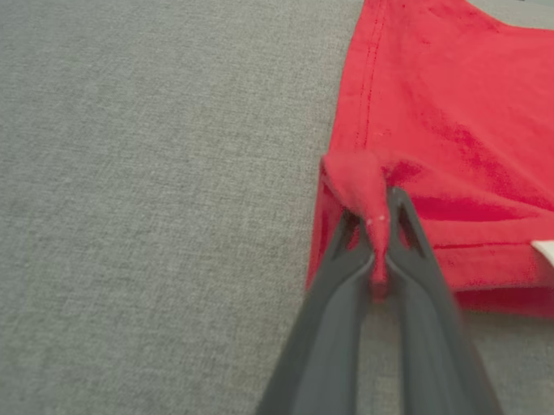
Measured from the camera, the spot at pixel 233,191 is 0.171 m away.
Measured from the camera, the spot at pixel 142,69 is 0.226 m away.
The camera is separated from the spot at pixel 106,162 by 0.184 m.
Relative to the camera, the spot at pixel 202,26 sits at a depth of 0.256 m.
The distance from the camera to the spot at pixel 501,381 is 0.121 m.
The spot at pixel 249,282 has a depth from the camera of 0.148 m.
